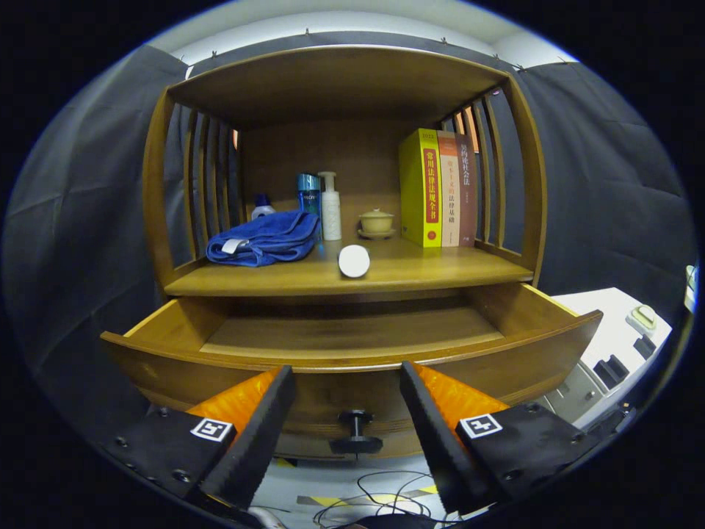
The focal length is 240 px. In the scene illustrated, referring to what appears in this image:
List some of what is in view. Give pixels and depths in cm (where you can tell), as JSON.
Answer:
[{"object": "wooden drawer", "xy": [349, 361]}, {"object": "folded blue towel", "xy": [265, 239], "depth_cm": 39.1}, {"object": "white cylinder", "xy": [354, 261], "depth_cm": 30.1}, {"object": "white pump bottle", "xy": [330, 207], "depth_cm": 58.4}, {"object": "small lidded cup", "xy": [376, 222], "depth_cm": 56.1}, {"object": "countertop", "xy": [445, 272], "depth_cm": 32.4}]

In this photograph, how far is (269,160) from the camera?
1.917ft

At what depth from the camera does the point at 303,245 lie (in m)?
0.415

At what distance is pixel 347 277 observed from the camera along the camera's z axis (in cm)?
31.8

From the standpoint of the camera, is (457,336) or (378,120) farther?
(378,120)

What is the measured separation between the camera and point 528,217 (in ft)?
0.971

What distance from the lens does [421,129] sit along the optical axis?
16.35 inches

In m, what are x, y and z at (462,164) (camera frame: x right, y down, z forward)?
(0.233, -0.247, 0.433)

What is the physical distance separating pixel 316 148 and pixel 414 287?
0.520m

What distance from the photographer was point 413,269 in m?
0.341

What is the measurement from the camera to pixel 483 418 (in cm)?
6.4

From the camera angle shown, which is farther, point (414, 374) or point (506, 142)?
point (506, 142)

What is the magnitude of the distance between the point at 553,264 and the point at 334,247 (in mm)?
1093

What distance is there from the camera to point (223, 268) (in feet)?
1.257

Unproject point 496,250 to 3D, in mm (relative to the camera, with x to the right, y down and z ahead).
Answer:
(273, -34, 398)

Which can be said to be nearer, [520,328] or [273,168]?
[520,328]

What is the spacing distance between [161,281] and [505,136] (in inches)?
50.44

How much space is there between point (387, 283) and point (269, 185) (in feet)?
1.633
